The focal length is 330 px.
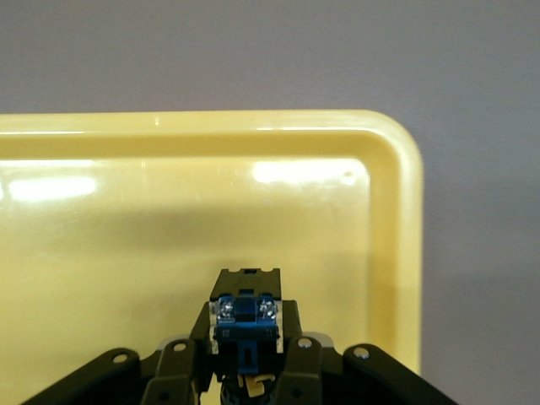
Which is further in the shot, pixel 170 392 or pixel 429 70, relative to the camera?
pixel 429 70

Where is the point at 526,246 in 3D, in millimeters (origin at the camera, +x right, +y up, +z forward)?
(170, -29, 217)

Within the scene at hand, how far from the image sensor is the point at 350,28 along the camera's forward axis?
0.706ft

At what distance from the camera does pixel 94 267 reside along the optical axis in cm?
22.5

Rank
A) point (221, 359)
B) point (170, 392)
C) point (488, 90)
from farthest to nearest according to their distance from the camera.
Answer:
point (488, 90) > point (221, 359) > point (170, 392)

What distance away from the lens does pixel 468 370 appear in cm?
22.1

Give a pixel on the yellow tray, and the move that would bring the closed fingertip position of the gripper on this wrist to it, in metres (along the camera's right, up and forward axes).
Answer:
[170,219], offset (-0.059, 0.049, 0.059)

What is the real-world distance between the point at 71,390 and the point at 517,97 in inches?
11.04

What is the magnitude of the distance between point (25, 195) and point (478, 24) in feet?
1.075

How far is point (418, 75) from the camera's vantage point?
0.706 ft

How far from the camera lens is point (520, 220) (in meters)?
0.216

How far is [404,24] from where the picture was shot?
214mm

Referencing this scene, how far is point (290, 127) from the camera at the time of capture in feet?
0.642

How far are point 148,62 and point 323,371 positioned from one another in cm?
21.4

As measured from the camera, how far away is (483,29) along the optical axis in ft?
0.698

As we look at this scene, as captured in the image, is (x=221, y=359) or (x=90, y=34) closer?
(x=221, y=359)

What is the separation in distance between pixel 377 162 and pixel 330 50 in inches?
3.23

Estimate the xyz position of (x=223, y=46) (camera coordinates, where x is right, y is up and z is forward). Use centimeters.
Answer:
(-3.3, 10.5, 21.8)
